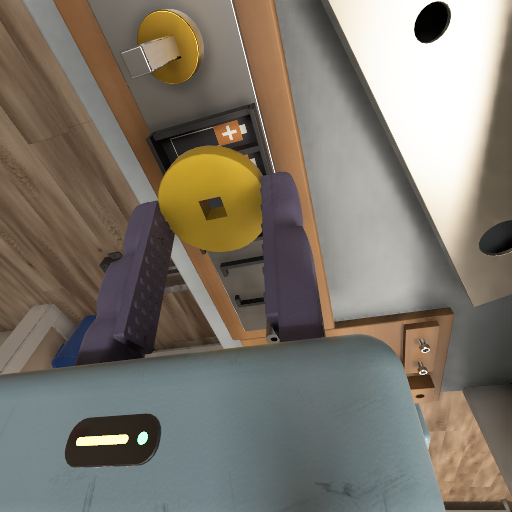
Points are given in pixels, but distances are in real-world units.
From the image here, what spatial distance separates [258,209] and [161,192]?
0.119 ft

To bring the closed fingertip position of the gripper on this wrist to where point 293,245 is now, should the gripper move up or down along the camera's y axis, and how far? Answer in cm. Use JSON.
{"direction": "down", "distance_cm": 2.1}

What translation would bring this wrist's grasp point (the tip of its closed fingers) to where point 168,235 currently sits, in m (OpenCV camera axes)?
(-0.037, 0.016, 0.004)

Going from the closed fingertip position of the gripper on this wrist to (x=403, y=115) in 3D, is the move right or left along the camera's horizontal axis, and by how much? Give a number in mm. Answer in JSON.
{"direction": "right", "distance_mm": 75}

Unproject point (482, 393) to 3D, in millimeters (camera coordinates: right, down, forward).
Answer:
(272, 165, 372)

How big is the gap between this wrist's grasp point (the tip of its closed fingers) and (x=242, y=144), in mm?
61

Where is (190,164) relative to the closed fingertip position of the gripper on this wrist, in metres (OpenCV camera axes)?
(-0.026, -0.008, -0.010)

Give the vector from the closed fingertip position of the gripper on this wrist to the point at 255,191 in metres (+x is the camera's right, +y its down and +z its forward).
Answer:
(-0.003, 0.001, -0.005)

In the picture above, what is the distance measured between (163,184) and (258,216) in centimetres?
3.7

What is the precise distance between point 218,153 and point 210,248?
0.132ft

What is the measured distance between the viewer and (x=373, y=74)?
15.4cm

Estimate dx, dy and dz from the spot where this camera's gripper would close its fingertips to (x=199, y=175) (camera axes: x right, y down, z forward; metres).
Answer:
(-0.023, -0.004, -0.007)

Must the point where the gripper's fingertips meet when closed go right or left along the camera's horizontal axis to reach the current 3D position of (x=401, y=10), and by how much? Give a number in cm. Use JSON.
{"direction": "right", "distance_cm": 6.2}

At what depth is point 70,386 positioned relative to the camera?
0.213 feet

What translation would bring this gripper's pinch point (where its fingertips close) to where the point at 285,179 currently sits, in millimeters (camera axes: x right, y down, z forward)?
(7, -2, -11)

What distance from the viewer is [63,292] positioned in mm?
1614

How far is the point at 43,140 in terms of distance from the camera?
110.1 centimetres

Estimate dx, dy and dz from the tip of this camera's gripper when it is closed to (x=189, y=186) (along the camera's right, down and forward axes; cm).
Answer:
(-2.7, -0.1, -0.4)

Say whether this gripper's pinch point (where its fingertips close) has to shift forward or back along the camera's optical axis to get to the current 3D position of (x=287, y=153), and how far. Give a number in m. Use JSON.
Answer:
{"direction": "forward", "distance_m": 0.053}

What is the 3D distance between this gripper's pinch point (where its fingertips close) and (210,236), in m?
0.028
